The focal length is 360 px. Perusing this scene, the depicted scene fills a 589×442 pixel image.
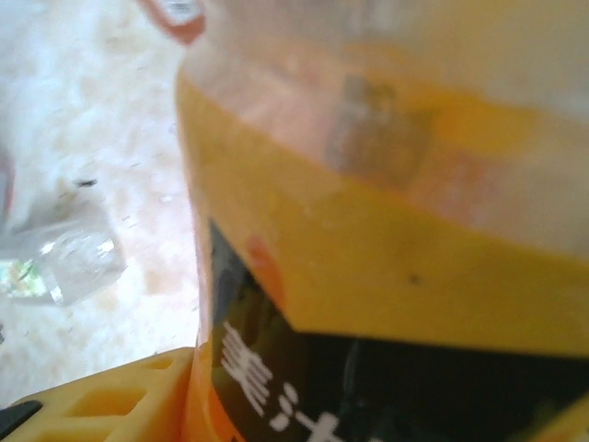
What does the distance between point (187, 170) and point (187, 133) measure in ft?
0.080

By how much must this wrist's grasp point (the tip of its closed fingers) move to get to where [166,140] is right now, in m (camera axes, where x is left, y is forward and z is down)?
(0.084, 0.141, -0.090)

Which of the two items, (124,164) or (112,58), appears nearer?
(112,58)

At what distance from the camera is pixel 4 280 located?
28.0 centimetres

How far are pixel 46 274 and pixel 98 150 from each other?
3.82 inches

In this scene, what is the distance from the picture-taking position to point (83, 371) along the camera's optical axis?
401 mm

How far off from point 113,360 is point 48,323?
113 millimetres

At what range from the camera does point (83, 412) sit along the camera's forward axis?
62mm

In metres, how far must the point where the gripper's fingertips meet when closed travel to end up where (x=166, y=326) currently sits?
0.234

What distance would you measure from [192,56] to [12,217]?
0.298 m

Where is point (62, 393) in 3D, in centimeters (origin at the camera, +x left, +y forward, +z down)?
(4.3, 6.6, 3.1)

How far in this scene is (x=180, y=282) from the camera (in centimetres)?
27.0

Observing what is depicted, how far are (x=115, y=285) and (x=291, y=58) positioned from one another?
0.246 m

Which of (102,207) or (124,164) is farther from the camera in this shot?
(102,207)

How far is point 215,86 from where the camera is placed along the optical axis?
205 mm

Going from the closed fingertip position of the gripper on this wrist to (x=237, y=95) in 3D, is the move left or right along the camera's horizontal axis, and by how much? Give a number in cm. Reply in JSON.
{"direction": "left", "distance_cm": 3.2}

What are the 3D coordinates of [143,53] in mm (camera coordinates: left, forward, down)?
(94, 221, -105)

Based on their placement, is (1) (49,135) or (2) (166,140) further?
(1) (49,135)

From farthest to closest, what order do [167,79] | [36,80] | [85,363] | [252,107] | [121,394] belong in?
[85,363] → [36,80] → [167,79] → [252,107] → [121,394]

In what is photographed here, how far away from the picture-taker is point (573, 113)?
0.135 metres

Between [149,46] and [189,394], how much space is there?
21.2cm

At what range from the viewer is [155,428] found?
6.0 cm

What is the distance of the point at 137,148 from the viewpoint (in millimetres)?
250

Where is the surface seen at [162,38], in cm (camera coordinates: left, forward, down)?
(7.8, 21.1, -11.0)

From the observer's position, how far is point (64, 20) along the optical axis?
9.68 inches

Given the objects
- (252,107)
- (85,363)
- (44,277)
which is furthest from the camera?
(85,363)

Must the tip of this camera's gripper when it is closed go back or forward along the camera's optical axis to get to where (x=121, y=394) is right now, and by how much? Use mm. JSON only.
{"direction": "back", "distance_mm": 22}
